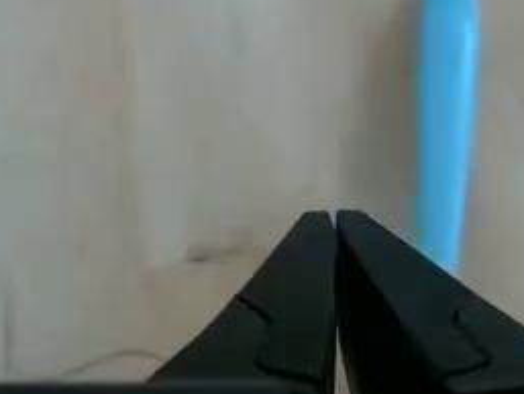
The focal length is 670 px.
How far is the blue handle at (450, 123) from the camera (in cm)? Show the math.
True size: about 1.3 cm
Opposite edges: (419, 123), (474, 124)
Size in the image = sqrt((474 - 419)^2 + (124 - 123)^2) = 55 px
Distance from the camera = focal length * true size / size in the image = 670 * 1.3 / 55 = 15.8 cm
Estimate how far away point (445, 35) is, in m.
0.169
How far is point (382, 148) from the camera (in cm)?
16.2
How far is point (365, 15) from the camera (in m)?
0.177
